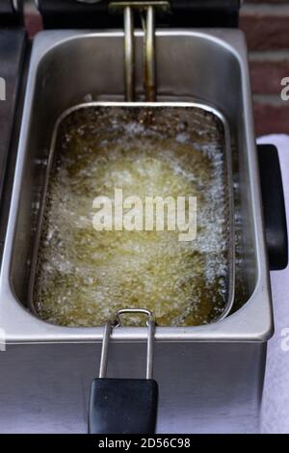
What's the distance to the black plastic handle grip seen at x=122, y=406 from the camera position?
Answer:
27.1 in
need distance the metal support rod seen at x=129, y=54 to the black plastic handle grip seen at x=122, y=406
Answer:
13.7 in
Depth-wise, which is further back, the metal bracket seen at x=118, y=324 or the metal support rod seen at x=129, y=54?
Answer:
the metal support rod
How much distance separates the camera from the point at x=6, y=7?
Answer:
35.7 in
